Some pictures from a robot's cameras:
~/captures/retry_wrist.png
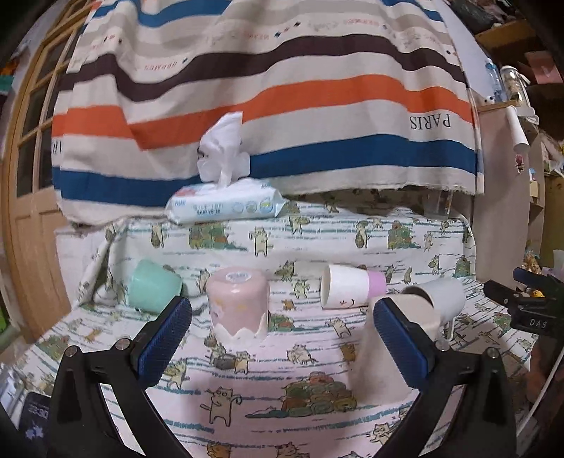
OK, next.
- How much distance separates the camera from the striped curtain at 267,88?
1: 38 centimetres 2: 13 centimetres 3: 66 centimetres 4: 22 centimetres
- 1
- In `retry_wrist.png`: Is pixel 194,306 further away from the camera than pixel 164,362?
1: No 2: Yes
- 2
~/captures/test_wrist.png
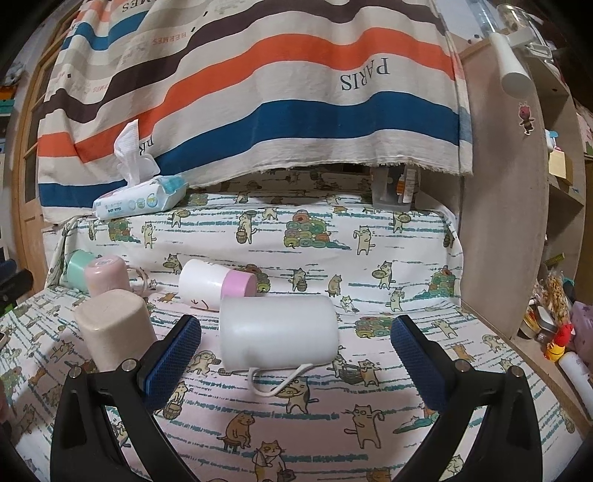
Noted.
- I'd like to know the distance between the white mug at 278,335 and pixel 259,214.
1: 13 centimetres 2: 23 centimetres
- 2
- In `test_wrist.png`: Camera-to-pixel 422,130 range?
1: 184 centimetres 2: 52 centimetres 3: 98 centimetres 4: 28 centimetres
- 4
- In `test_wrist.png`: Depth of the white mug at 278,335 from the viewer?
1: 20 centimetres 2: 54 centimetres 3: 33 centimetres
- 1
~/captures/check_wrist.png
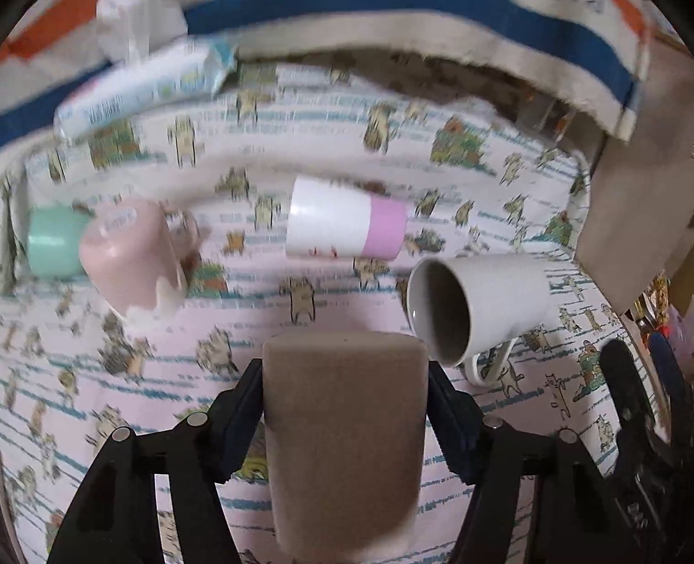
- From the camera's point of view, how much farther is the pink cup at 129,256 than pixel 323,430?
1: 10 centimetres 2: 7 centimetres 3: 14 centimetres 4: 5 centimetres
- 2
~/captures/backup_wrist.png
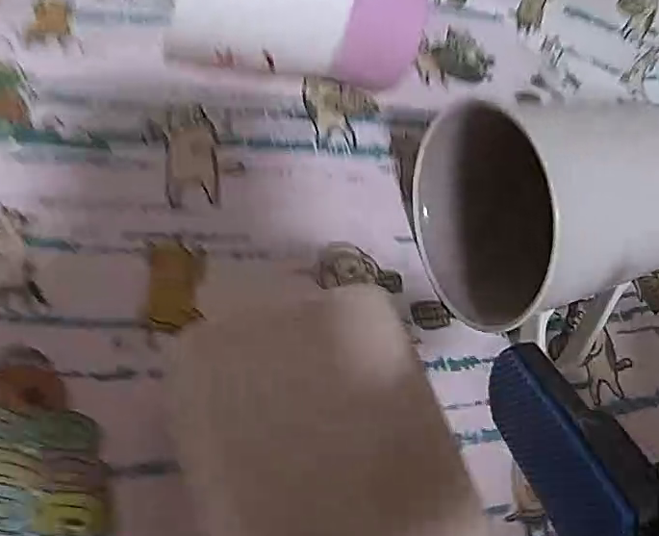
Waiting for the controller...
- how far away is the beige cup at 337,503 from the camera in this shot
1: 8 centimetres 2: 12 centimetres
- 2
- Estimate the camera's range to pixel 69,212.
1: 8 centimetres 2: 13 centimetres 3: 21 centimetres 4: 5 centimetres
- 3
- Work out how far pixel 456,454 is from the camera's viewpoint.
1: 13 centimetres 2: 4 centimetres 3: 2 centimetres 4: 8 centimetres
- 1
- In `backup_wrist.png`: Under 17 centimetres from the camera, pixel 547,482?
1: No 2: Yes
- 2
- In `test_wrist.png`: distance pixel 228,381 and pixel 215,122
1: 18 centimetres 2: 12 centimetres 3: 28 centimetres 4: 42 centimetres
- 4
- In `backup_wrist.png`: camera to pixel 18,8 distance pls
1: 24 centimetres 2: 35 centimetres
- 1
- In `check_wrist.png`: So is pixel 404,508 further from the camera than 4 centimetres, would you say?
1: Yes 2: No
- 1
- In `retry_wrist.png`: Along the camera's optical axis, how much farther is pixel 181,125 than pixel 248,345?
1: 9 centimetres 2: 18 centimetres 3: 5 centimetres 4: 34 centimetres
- 1
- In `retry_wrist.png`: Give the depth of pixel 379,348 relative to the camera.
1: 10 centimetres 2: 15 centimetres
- 2
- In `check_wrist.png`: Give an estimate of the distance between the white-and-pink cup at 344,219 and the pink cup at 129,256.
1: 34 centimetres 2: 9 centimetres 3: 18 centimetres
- 3
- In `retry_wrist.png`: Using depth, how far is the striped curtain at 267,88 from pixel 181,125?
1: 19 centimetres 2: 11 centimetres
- 1
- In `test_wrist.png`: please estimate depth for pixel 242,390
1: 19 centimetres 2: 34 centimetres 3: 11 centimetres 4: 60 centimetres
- 1
